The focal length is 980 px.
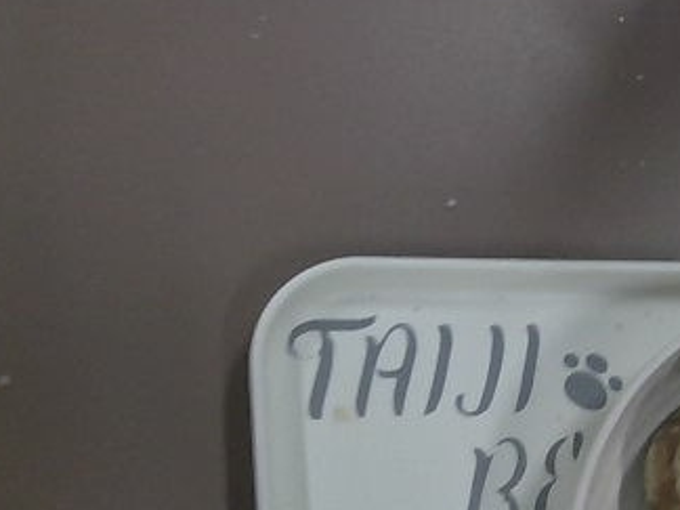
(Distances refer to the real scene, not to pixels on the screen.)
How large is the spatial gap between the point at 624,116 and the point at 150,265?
0.571 feet

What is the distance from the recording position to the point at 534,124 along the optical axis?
339mm

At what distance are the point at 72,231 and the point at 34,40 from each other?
0.210 feet

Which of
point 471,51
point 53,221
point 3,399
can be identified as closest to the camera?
point 3,399

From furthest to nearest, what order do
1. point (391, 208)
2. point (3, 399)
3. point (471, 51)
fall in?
1. point (471, 51)
2. point (391, 208)
3. point (3, 399)

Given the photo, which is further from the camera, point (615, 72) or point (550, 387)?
point (615, 72)

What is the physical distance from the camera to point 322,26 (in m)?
0.34

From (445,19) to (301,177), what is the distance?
0.08 m

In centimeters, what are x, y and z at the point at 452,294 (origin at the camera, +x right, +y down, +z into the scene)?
(3.6, 1.3, 31.0)

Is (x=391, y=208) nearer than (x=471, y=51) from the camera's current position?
Yes

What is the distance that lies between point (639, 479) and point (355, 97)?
0.15 m

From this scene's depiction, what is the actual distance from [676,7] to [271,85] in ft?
0.53

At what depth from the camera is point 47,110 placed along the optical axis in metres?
0.31

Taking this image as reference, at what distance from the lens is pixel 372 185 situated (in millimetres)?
320

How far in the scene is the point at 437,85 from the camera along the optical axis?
338 millimetres

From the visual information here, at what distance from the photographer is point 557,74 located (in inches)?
13.70

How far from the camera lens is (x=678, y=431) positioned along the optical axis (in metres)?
0.29

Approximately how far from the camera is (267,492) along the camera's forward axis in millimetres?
268

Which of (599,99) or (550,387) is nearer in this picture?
(550,387)

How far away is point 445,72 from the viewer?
1.115ft

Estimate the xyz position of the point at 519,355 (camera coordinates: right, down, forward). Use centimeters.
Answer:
(5.7, 3.2, 30.7)

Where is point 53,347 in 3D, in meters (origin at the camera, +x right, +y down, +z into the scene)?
(-0.080, 0.026, 0.285)

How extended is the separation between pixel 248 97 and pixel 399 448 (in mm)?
123
